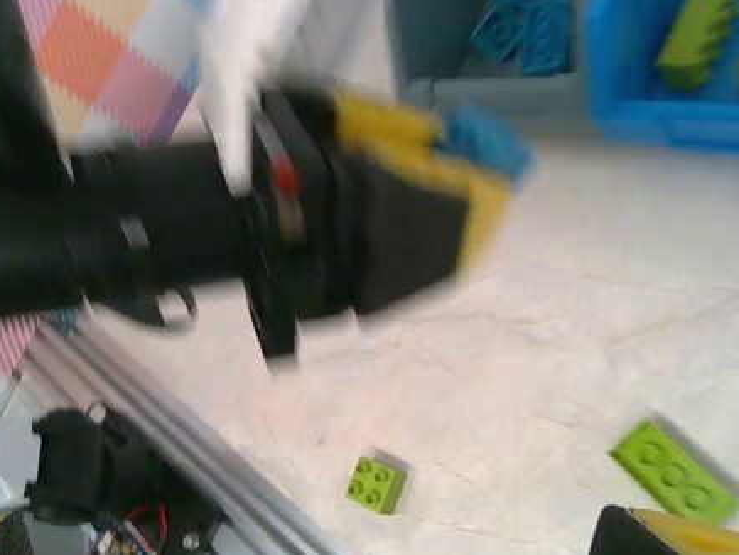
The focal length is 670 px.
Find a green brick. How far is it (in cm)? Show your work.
Position in the image: (668, 473)
Opposite edges: (656, 499), (693, 459)
Apparent size = √((693 - 656)² + (499 - 459)²) = 54 px
Real size ≈ 3.0 cm
Distance = focal length × real size / apparent size = 670 × 3.0 / 54 = 37.2 cm
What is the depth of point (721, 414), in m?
0.373
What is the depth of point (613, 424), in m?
0.405
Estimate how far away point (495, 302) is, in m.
0.478
